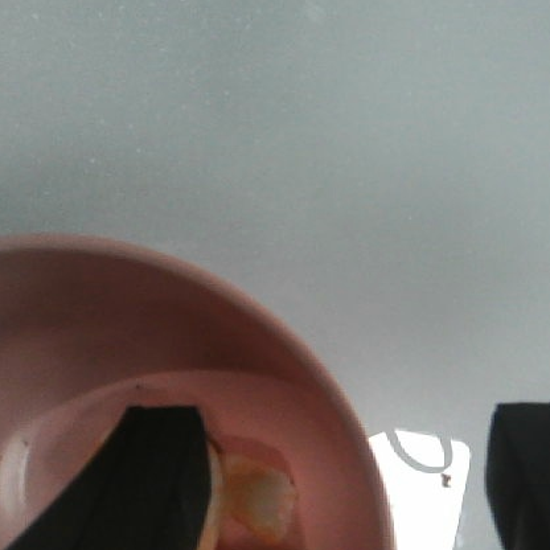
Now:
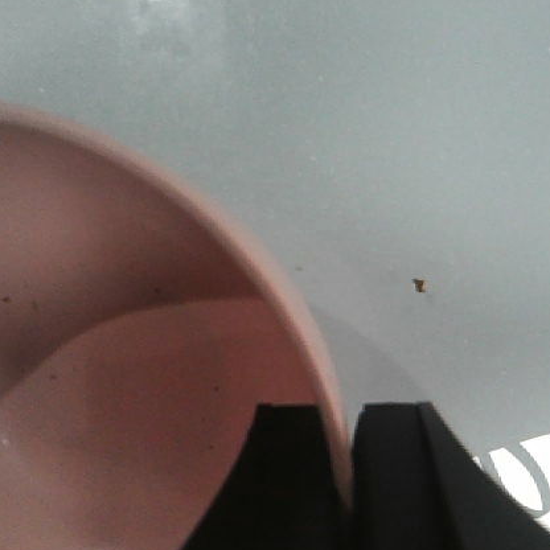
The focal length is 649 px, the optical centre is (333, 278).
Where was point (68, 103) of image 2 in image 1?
[144, 204]
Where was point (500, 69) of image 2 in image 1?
out of view
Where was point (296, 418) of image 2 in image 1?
on the gripper
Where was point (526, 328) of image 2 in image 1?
hidden
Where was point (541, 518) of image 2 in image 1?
out of view
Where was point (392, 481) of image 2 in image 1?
on the gripper
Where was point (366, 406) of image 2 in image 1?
on the gripper
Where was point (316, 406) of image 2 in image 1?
on the gripper
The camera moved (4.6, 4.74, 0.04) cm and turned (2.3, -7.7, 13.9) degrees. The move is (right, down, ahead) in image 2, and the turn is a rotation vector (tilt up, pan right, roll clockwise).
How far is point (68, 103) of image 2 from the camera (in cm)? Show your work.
Match in image 1: (144, 204)
Lens distortion: small
Without the rotation = (144, 204) rotated by (-2.3, 7.7, -13.9) degrees = (227, 268)
Parallax in y = 268 - 103 = 165 px
Pixels from centre = 268 - 278 = -10 px
Depth = (focal length · move down - pixels from centre · move ahead) / parallax = (649 · 4.74 - (-10) · 0.04) / 165 = (3076.26 - (-0.4)) / 165 = 3076.66 / 165 = 18.6 cm
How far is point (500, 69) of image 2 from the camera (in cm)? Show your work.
Match in image 1: out of view, so can't triangulate
Depth by eye ≈ 18.1 cm
